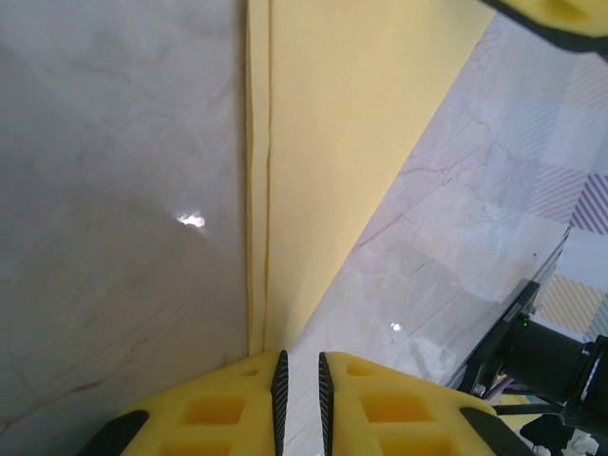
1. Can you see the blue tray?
Nope.
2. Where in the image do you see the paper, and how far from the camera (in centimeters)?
(x=342, y=142), 8 cm
